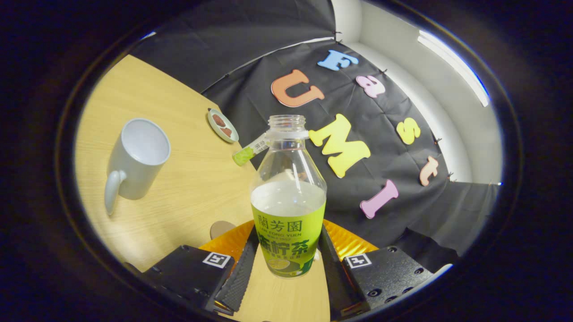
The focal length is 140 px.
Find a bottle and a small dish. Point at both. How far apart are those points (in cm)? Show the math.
Bottle: at (289, 184), depth ≈ 9.6 cm
Small dish: at (231, 139), depth ≈ 63.4 cm
Offset in the image plane ≈ 31.5 cm
Depth offset = 63.4 − 9.6 = 53.8 cm
Total distance = √(offset in the image plane² + depth offset²) = √(31.5² + 53.8²) = 62.3 cm
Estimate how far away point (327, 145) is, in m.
0.781
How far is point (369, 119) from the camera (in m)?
0.769
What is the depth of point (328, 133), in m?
0.783
